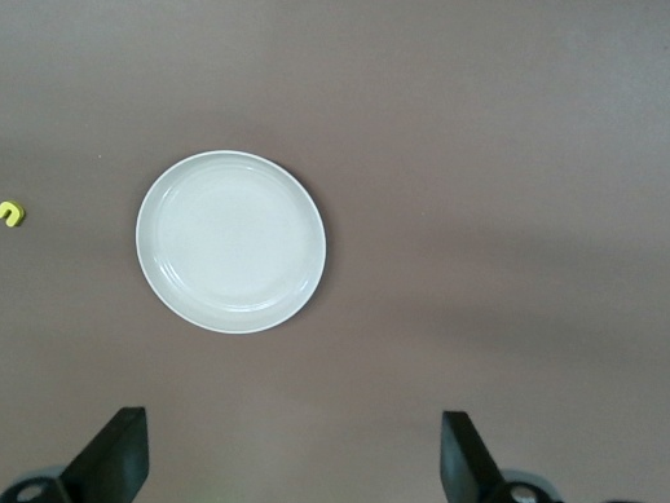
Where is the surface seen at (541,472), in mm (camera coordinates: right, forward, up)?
(253, 616, -271)

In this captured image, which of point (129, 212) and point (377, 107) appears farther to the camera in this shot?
point (129, 212)

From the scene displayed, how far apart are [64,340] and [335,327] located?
1.060 ft

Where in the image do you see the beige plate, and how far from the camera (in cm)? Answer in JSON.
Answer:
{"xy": [232, 242], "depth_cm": 53.8}

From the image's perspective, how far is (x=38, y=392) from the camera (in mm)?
613

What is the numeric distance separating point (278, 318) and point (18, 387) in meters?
0.35

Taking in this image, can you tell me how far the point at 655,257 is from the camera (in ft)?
1.75

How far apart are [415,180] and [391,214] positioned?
43 millimetres

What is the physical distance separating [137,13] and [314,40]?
17.5 cm

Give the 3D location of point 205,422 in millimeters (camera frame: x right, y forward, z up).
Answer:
(-159, 616, -209)

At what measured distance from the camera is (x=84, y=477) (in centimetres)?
11.4

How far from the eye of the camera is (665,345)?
1.842 feet

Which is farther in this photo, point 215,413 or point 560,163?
point 215,413

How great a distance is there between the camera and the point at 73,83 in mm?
500

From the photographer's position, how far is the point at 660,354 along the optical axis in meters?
0.56

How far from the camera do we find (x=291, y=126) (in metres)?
0.51

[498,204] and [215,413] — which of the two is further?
[215,413]

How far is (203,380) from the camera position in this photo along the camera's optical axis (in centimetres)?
59.9
